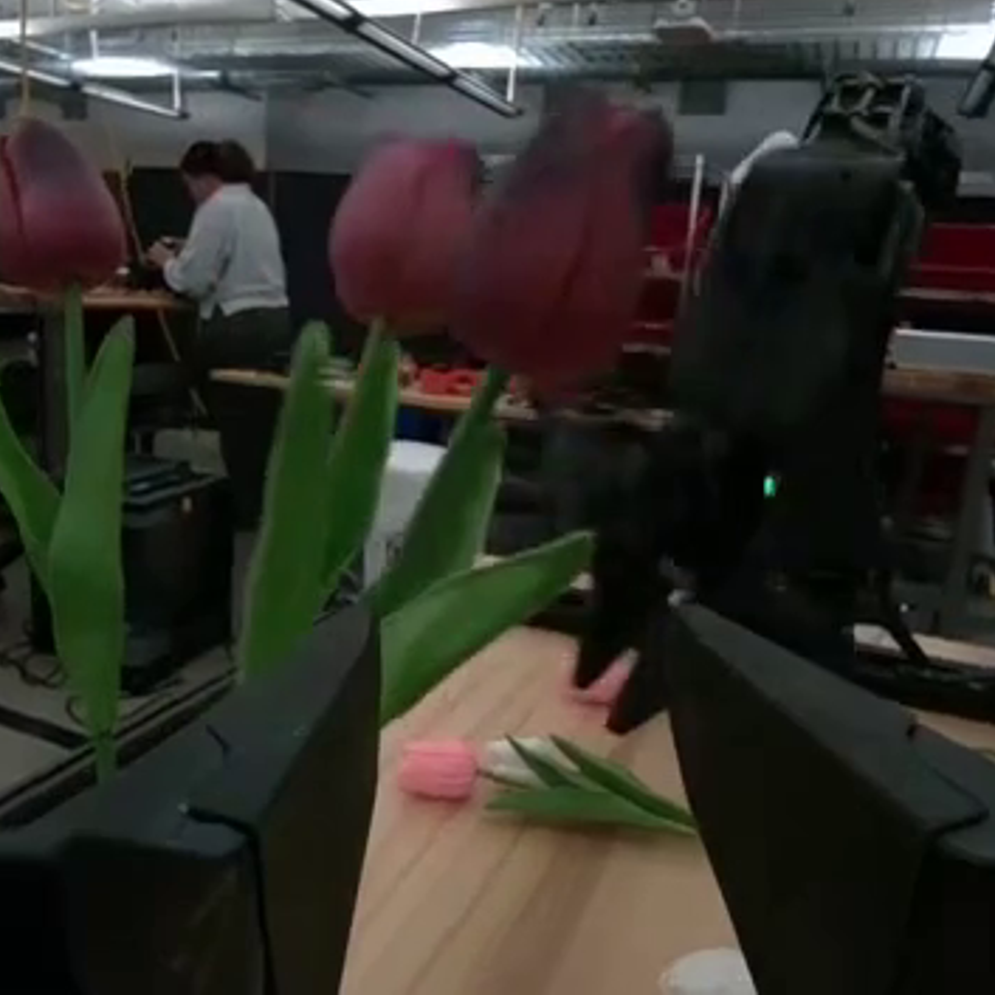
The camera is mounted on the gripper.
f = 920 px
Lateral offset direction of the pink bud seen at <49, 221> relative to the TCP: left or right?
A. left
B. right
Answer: A
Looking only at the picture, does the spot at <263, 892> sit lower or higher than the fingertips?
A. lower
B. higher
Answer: A
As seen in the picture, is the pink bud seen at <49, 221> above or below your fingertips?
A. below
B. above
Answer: B
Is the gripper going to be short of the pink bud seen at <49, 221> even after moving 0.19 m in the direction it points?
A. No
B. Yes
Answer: A
